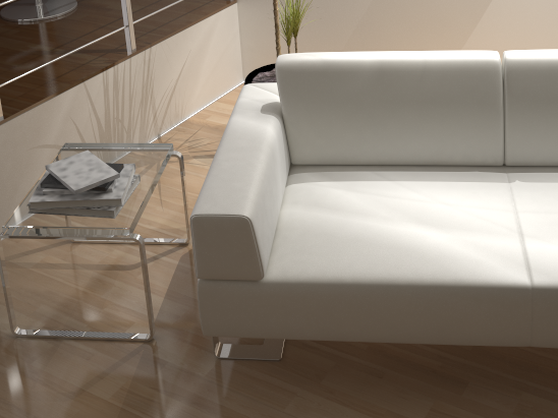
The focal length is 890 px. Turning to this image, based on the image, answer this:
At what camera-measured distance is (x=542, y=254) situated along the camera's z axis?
2.49 m

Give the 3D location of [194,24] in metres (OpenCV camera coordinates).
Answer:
(-0.40, -0.86, 4.15)

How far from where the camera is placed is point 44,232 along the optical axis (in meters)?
2.76

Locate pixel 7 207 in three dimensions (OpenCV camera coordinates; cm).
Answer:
(-103, -1, 345)

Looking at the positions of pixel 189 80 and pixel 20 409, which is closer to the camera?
pixel 20 409

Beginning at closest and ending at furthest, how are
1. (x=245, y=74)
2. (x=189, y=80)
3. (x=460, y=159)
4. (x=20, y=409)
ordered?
(x=20, y=409) < (x=460, y=159) < (x=189, y=80) < (x=245, y=74)

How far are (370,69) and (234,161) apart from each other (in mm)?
561

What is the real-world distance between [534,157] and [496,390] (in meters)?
0.71

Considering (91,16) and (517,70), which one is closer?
(517,70)

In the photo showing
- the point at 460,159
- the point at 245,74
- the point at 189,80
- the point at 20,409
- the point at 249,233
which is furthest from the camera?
the point at 245,74

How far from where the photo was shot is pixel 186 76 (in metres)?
4.20

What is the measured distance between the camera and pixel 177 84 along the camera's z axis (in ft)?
13.6

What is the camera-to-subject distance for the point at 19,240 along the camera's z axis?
346 centimetres

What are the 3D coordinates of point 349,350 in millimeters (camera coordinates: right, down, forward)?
(211, 409, 2830)

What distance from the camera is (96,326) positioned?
118 inches

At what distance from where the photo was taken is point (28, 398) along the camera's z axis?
2743mm

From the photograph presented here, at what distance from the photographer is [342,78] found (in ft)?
9.43

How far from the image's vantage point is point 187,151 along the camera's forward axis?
3.99 meters

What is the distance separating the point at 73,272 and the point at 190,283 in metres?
0.43

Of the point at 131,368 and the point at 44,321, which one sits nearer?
the point at 131,368

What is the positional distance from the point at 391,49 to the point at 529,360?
1.75 m

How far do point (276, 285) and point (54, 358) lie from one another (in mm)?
812

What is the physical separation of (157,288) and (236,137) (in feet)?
2.18
